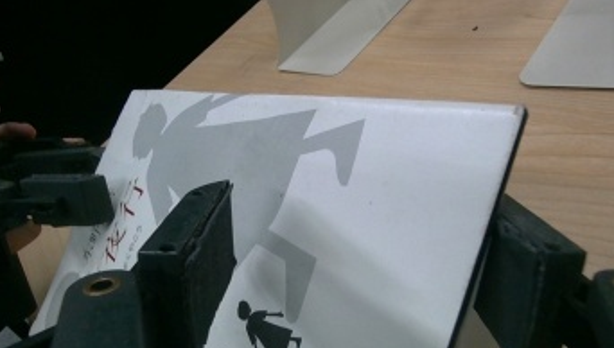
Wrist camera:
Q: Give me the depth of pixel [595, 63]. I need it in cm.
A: 18.8 cm.
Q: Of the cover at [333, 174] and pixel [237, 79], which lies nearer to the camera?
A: The cover at [333, 174].
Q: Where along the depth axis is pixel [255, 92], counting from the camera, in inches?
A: 14.7 in.
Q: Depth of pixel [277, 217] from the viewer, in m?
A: 0.094 m.
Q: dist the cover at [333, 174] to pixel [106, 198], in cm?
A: 14.0 cm.
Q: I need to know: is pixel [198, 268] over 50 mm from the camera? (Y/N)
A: Y.
